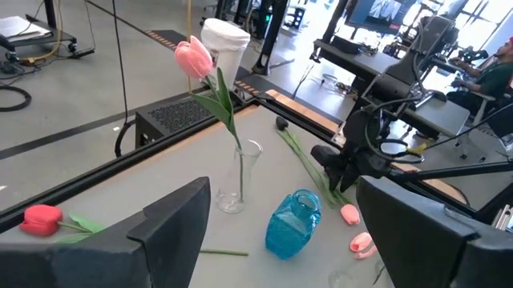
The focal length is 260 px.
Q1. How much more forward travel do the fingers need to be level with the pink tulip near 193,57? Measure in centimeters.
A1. 20.0

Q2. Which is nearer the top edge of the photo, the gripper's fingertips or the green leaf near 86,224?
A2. The gripper's fingertips

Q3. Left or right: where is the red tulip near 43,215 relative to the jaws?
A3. left

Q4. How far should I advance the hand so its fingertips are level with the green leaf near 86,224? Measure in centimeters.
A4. 22.2

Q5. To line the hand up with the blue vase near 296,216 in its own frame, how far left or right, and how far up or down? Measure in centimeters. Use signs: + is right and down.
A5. [4.7, 17.7]

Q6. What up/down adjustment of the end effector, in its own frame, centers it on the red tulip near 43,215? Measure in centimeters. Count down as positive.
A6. 15.9

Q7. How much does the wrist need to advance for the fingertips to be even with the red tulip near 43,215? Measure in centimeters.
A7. 20.8

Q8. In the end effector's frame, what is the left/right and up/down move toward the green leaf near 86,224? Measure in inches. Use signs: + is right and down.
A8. [-10.5, 7.2]

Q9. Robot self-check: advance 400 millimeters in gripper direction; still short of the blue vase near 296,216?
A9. Nope

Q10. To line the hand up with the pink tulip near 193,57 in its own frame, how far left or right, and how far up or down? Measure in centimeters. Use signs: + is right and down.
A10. [-8.1, -5.1]

